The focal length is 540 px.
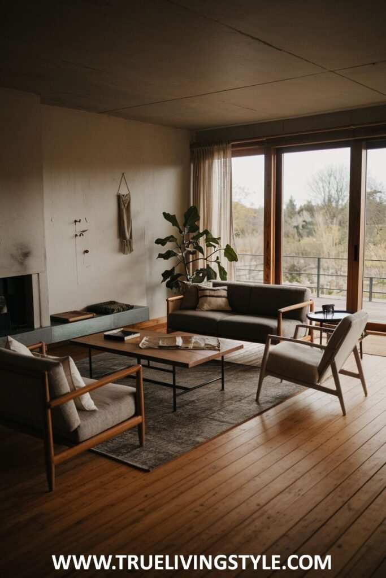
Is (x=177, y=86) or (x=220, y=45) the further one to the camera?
(x=177, y=86)

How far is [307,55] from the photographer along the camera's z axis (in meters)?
4.35

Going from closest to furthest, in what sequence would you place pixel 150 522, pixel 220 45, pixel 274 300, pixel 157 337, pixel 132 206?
pixel 150 522 < pixel 220 45 < pixel 157 337 < pixel 274 300 < pixel 132 206

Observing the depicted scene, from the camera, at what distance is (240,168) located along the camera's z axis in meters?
7.90

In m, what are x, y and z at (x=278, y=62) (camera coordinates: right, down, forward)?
(0.72, -1.90, 4.55)

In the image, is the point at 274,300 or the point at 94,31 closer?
the point at 94,31

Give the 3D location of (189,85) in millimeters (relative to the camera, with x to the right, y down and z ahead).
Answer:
(-39, -1999, 5309)

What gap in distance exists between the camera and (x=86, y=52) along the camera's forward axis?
13.9 ft

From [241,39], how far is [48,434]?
3.03 metres

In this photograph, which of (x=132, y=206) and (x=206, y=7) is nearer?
(x=206, y=7)

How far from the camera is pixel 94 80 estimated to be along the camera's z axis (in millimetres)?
5102

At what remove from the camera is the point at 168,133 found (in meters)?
7.81

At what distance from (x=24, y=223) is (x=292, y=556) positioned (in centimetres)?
433

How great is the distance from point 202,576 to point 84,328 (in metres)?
4.20

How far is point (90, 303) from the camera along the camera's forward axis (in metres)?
6.84

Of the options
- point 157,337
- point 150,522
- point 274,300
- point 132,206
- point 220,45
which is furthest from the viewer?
point 132,206

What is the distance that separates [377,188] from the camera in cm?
674

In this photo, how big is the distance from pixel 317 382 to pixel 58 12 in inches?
122

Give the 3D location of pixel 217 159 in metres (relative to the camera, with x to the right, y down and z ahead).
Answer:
(0.36, -1.88, 7.84)

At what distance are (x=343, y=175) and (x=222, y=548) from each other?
5467 millimetres

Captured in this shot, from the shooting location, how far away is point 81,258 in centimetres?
668

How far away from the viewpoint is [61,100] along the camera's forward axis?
5.98 meters

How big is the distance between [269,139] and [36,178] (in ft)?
10.8
